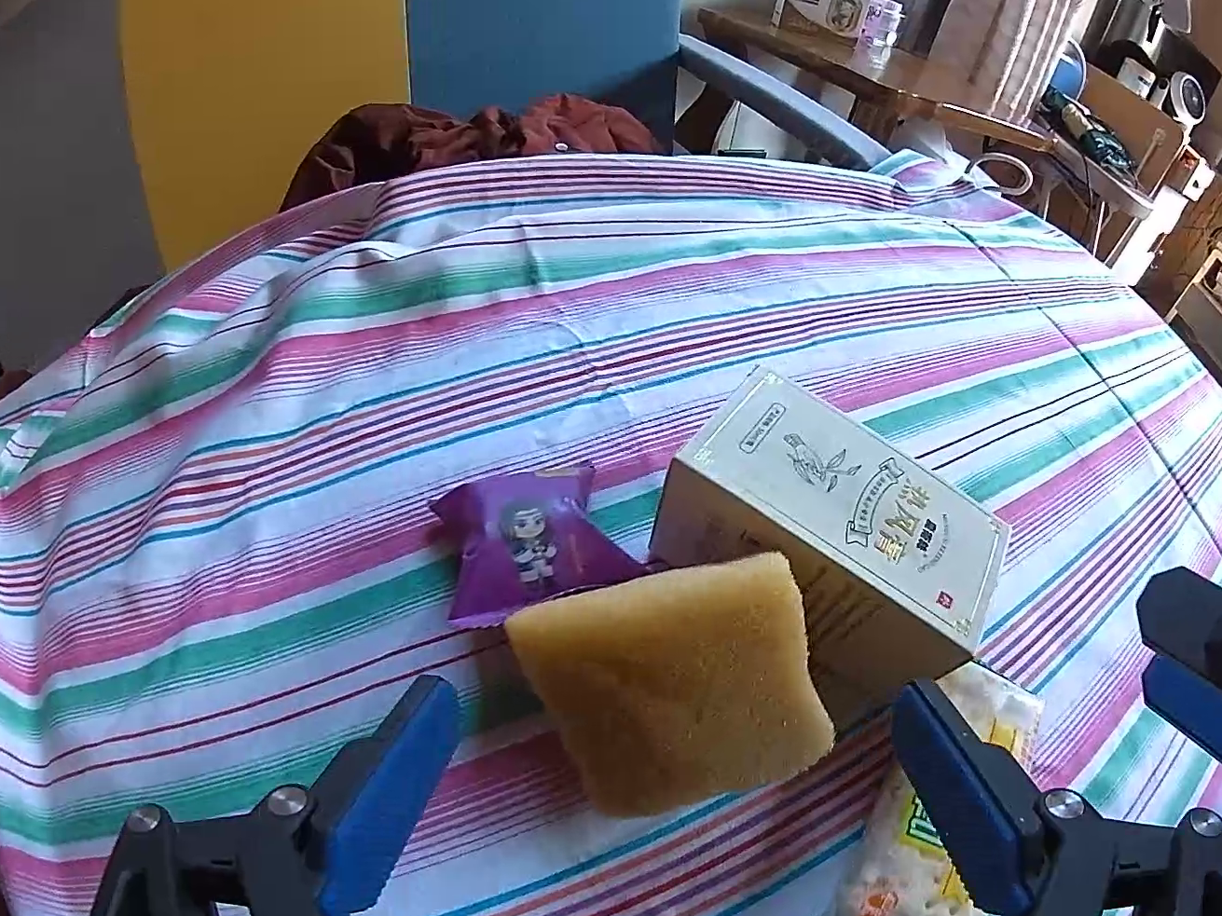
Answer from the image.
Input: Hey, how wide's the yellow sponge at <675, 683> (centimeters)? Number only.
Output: 5.8
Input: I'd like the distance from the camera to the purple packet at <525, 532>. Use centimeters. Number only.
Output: 15.1
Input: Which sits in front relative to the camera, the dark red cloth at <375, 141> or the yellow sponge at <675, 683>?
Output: yellow sponge
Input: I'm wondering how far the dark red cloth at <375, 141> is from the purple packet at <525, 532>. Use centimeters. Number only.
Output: 42.7
